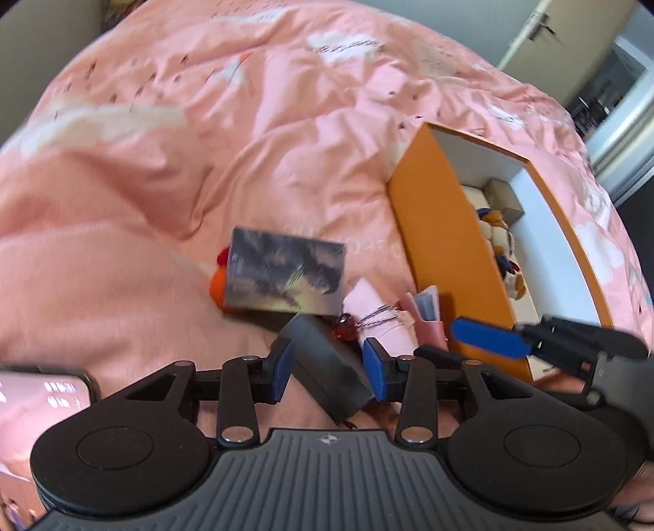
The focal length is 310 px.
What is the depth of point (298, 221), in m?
0.30
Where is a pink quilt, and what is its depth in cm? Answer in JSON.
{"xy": [203, 119], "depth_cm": 31.4}
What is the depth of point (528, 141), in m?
0.63
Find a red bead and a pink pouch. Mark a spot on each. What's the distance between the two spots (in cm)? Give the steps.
Red bead: pixel (343, 331), depth ≈ 21.3 cm
Pink pouch: pixel (423, 309), depth ≈ 25.5 cm
Gap in the image plane ≈ 7.2 cm
Depth gap = 25.5 − 21.3 = 4.2 cm
Total distance = √(gap in the image plane² + depth gap²) = √(7.2² + 4.2²) = 8.3 cm
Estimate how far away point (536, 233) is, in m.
0.38
